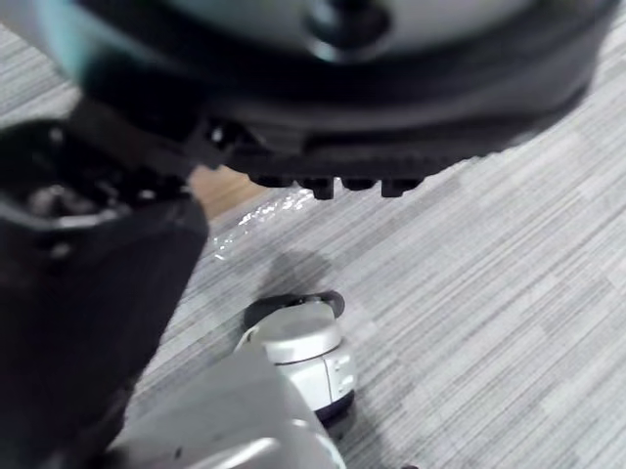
How far from the camera would you say the spot at (154, 168) is?
1. 11.1 centimeters 2. 4.6 centimeters 3. 7.2 centimeters 4. 17.3 centimeters
3
Depth order question: does the spot at (186, 181) come after the spot at (577, 270) going away from the camera?
1. No 2. Yes
1
In this picture, how far from the camera is the spot at (138, 366)?
1. 7.2 centimeters 2. 33.2 centimeters 3. 15.5 centimeters 4. 71.5 centimeters
1
Is the camera more than 100 centimeters away from the spot at (524, 219)?
1. No 2. Yes
1
